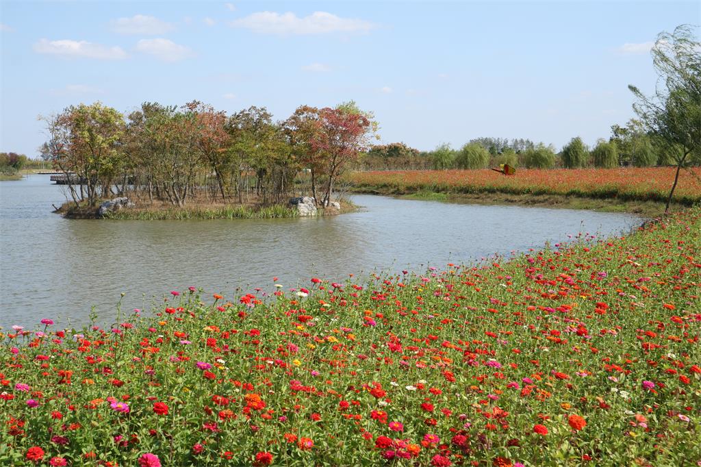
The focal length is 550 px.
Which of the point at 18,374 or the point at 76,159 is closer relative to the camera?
the point at 18,374

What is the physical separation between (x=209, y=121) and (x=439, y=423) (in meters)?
26.9

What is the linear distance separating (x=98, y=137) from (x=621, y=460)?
27775mm

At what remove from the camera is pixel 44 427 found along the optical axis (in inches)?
142

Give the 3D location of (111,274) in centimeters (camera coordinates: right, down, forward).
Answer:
(-544, 93, 1255)

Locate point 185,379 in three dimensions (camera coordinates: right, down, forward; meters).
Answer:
(-1.24, 1.10, 4.14)

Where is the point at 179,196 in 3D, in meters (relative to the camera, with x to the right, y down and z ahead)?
(-8.96, -1.92, 28.84)

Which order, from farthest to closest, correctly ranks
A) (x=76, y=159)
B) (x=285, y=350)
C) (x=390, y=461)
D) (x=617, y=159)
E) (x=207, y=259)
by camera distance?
1. (x=617, y=159)
2. (x=76, y=159)
3. (x=207, y=259)
4. (x=285, y=350)
5. (x=390, y=461)

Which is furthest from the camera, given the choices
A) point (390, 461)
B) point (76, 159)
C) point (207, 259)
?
point (76, 159)

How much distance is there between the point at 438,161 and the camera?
68.2m

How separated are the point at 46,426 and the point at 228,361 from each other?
144 cm

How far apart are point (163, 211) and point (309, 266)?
15.3 m

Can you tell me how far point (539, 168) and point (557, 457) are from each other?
55575 millimetres

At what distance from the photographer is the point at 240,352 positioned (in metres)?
4.94

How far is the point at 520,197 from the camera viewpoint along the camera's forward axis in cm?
3606

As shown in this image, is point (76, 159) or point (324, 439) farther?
point (76, 159)

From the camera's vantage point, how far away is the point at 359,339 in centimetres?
570

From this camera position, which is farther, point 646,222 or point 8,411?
point 646,222

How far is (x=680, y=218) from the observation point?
18.0 metres

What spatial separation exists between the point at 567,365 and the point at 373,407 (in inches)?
82.6

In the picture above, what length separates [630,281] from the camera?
23.5ft

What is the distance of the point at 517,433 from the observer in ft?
12.7

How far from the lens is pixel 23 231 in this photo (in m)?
21.2
